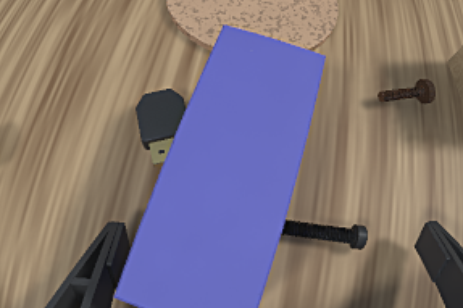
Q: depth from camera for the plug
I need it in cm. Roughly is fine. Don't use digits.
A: thirteen centimetres
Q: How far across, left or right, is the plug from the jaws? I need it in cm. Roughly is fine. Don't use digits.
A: five centimetres to the left
